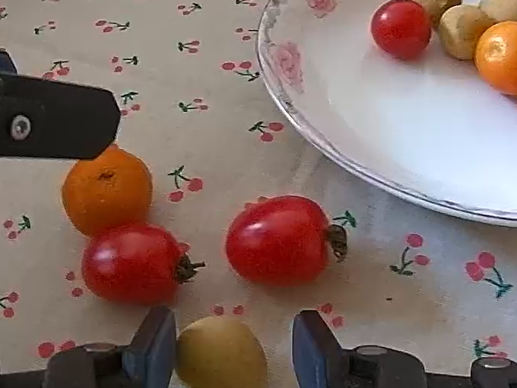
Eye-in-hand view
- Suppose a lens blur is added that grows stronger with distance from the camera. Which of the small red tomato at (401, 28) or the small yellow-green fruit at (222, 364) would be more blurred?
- The small red tomato.
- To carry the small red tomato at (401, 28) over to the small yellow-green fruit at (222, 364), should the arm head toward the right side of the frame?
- No.
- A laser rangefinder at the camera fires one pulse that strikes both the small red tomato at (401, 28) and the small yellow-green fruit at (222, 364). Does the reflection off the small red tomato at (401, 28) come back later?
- Yes.
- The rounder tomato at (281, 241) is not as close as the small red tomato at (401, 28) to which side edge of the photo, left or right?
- Right.
